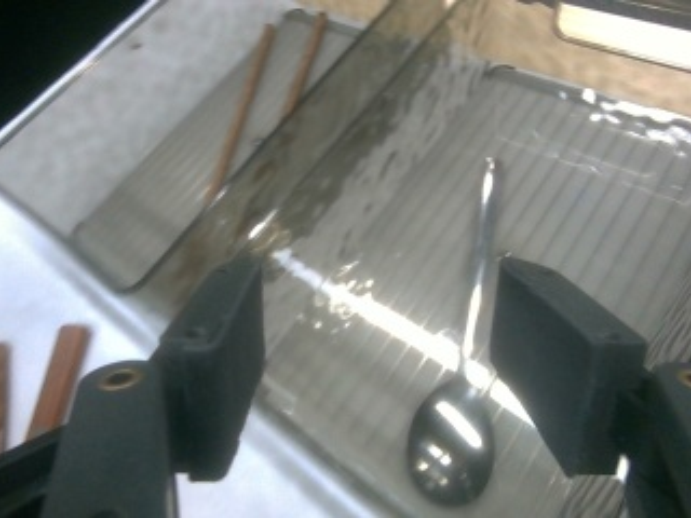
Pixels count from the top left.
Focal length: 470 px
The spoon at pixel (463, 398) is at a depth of 22 cm.
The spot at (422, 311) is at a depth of 24 cm.
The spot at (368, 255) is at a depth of 26 cm.
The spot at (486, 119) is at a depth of 29 cm.
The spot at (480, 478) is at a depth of 20 cm.
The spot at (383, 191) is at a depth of 27 cm.
